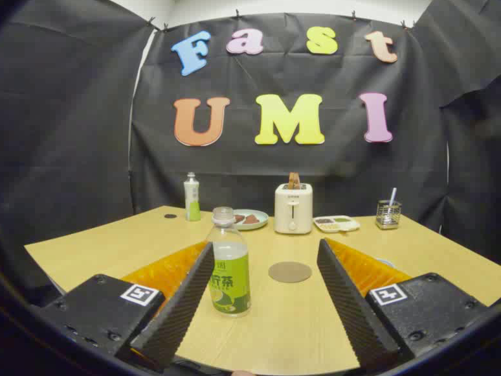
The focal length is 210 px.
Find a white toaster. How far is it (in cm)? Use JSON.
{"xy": [293, 207], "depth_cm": 66.8}
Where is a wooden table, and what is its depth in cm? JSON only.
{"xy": [107, 246], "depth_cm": 38.7}
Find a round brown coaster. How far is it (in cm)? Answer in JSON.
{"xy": [290, 272], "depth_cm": 37.9}
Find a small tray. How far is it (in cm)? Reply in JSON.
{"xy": [336, 222], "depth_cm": 72.3}
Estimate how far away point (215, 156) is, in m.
1.051
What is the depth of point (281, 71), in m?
1.066
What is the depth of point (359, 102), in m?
1.027
